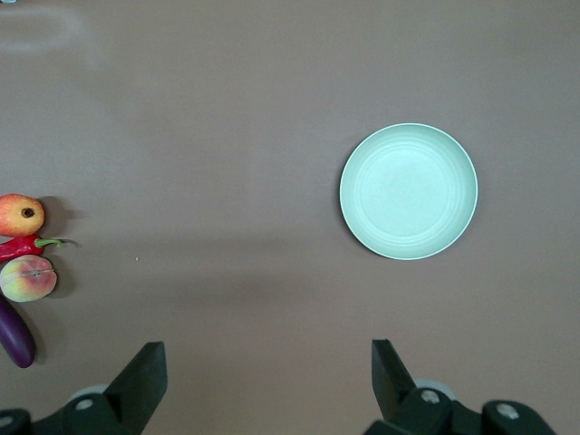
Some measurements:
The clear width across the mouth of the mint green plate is 8.4 inches.
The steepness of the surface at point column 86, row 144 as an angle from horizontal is 0 degrees.
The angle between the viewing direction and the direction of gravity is 5 degrees.
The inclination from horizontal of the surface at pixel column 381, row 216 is 1 degree.
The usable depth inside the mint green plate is 0.6 inches.
